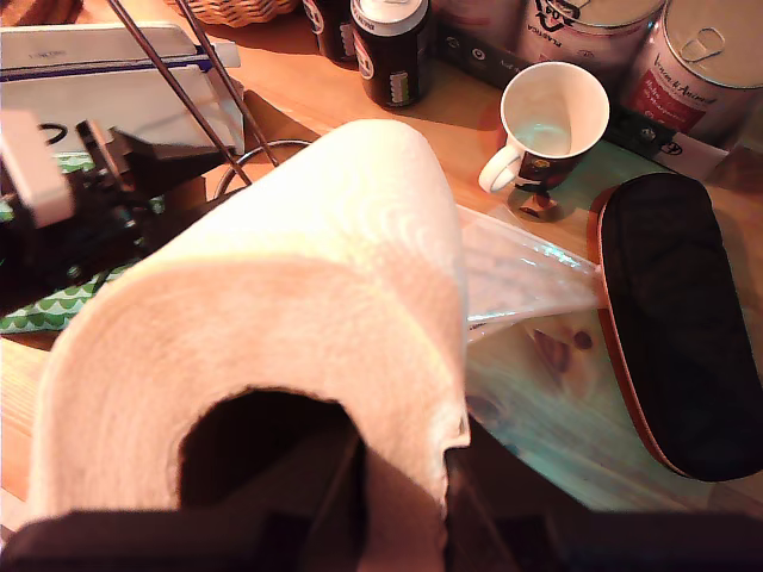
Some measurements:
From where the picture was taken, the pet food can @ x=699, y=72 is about 38 centimeters away.
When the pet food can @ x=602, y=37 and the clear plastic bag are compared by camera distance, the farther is the clear plastic bag.
